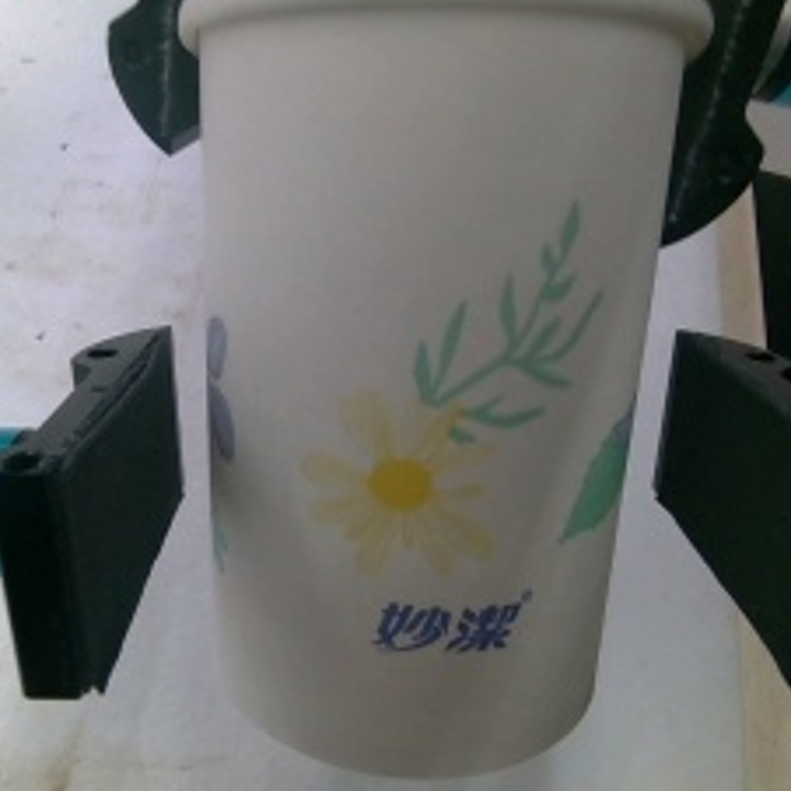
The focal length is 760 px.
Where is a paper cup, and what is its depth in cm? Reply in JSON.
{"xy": [442, 85], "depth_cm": 5.8}
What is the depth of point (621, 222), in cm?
7.6
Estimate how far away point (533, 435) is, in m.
0.08
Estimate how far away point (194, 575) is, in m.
0.18
